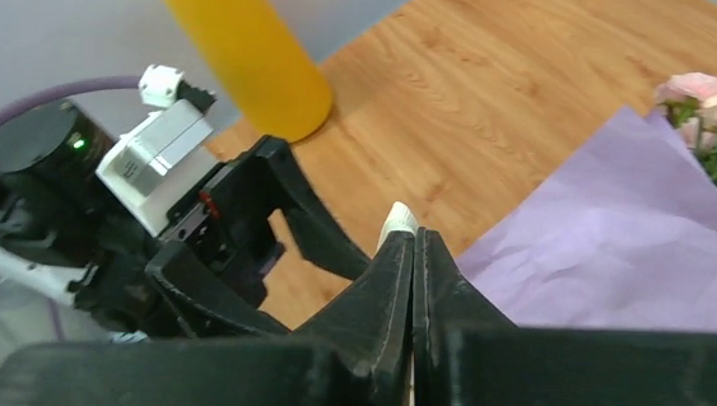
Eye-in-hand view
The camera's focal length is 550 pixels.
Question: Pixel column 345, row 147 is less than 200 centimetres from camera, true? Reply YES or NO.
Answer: YES

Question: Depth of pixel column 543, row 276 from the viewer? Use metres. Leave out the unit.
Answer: 0.452

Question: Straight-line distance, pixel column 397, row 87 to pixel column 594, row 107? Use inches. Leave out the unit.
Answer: 10.4

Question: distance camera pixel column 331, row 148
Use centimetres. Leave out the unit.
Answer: 73.4

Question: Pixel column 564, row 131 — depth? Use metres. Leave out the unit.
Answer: 0.608

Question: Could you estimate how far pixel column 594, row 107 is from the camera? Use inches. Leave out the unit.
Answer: 24.0

